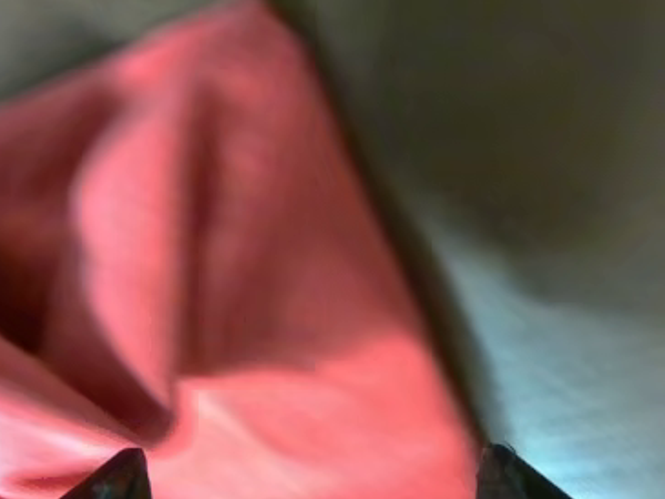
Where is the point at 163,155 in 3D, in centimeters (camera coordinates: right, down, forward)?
(-3.3, -1.8, 11.3)

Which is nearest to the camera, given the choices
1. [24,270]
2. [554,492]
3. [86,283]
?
[554,492]

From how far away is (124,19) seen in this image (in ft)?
0.448

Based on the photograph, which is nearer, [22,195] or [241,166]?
[241,166]

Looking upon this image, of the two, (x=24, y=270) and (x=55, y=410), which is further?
(x=24, y=270)

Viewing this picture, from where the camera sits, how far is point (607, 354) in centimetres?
12.7

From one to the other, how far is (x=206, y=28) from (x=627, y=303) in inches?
4.16

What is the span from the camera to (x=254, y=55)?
0.396 ft

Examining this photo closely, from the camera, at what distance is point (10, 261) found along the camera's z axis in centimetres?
14.5

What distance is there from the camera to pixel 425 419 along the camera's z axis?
133 millimetres

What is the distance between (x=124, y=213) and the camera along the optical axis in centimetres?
11.3

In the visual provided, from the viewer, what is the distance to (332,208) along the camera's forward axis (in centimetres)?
12.7

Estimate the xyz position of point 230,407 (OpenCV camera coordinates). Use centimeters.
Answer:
(-2.3, 3.5, 13.0)

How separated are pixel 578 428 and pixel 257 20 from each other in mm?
112

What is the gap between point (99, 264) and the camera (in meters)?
0.114

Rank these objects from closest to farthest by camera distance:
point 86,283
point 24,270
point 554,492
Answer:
point 554,492, point 86,283, point 24,270

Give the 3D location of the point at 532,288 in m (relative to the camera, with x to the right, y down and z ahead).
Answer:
(0.043, 0.008, 0.128)

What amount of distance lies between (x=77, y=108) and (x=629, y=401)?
142mm

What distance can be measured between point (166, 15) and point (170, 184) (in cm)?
4.6

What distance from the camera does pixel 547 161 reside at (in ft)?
0.401

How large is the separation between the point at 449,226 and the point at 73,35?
99mm
